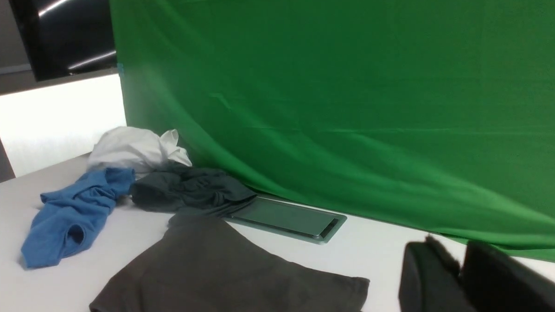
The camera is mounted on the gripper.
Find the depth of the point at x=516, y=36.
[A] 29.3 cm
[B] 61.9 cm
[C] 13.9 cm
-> B
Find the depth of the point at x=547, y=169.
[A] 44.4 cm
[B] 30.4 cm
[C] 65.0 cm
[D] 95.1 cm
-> C
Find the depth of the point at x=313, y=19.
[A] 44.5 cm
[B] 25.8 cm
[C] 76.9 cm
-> C
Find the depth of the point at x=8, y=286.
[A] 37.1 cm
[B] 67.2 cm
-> B
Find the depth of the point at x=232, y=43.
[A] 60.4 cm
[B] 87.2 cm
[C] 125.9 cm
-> B
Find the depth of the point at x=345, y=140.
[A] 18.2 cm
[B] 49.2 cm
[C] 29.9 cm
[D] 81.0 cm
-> D
